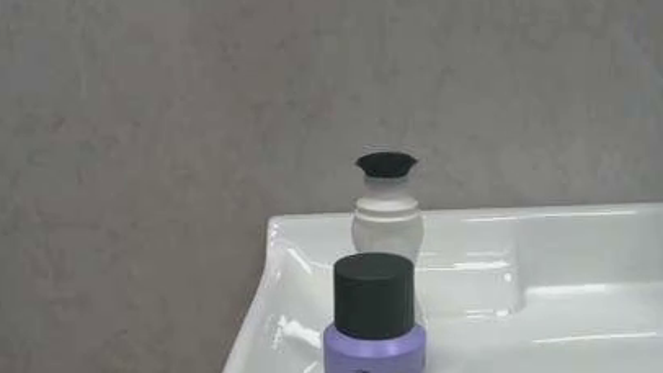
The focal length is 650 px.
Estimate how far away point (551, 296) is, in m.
0.540
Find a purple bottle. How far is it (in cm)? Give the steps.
Pixel: (374, 339)
Opposite edges: (324, 357), (423, 357)
Size in pixels = 423 - 324 = 99 px
Actual size ≈ 4.4 cm
Distance from the camera = focal length * actual size / size in pixels = 650 * 4.4 / 99 = 28.9 cm
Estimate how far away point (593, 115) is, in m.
0.550
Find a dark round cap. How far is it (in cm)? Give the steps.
Pixel: (371, 282)
Opposite edges: (335, 296), (413, 296)
Size in pixels = 413 - 335 = 78 px
Actual size ≈ 3.4 cm
Distance from the camera = focal length * actual size / size in pixels = 650 * 3.4 / 78 = 28.3 cm
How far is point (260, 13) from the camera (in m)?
0.520
